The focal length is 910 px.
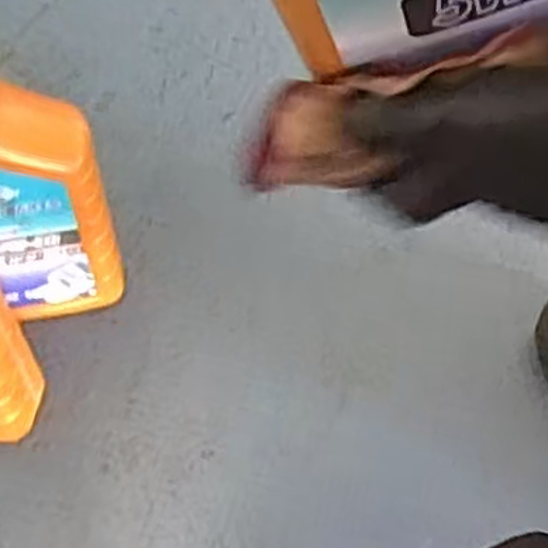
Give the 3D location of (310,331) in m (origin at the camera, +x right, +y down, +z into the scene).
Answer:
(0.028, 0.044, 0.689)

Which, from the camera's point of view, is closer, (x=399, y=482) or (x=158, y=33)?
(x=399, y=482)

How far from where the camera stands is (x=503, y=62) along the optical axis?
12.35 inches

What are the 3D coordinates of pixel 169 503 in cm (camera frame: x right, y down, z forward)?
(-7.1, 15.6, 62.3)

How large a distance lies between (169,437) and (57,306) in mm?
132

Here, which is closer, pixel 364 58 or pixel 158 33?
pixel 364 58

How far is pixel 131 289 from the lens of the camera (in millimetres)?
710

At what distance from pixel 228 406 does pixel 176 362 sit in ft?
0.173

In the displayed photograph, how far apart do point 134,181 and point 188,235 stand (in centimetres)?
7.2

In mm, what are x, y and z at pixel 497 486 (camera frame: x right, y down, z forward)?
(153, 145, 621)

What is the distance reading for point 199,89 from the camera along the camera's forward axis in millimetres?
824

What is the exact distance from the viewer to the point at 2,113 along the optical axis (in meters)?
0.550

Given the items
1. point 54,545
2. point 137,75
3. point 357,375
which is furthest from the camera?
point 137,75

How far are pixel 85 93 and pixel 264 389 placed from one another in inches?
13.14

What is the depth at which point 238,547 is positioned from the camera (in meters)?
0.607

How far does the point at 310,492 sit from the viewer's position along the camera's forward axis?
0.628 metres

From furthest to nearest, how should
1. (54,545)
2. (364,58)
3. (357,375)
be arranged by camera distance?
(357,375)
(54,545)
(364,58)

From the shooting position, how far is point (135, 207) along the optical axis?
76.1 cm

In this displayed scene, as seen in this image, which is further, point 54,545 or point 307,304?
point 307,304

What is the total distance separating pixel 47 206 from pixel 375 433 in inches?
10.85

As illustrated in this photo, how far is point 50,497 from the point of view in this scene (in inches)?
24.61

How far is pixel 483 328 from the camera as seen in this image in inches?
26.75

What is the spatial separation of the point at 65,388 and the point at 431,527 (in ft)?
0.911
